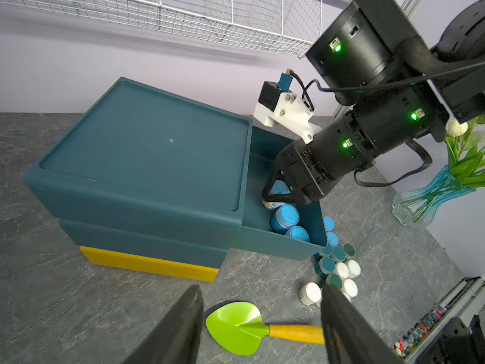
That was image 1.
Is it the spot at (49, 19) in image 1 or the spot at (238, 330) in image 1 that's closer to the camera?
spot at (238, 330) in image 1
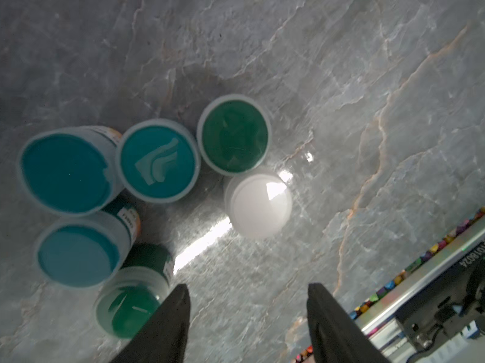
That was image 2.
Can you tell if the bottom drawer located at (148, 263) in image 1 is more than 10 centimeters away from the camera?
yes
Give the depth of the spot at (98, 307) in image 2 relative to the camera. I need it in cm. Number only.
10.0
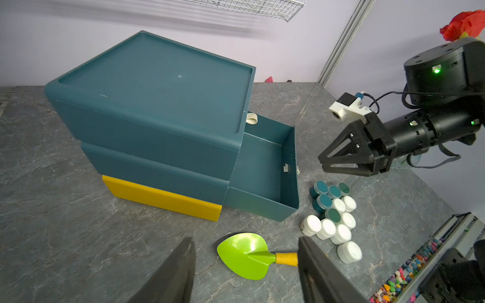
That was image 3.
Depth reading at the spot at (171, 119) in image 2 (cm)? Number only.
11.1
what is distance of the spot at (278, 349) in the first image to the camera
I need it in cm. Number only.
35.5
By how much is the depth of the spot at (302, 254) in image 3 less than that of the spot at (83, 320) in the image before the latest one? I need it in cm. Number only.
4.9
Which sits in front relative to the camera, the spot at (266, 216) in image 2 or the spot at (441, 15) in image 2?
spot at (266, 216) in image 2
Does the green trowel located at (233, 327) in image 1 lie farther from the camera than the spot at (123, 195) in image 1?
yes
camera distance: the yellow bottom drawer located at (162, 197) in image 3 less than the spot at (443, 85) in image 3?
no
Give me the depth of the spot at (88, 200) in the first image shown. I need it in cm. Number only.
21.4
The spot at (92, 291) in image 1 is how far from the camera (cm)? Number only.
34.5
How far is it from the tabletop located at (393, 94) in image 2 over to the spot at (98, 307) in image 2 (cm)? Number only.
20.4
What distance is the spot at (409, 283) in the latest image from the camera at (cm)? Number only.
36.9
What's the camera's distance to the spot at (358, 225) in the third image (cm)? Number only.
42.3
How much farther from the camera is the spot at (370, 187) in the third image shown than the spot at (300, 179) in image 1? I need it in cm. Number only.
25.1
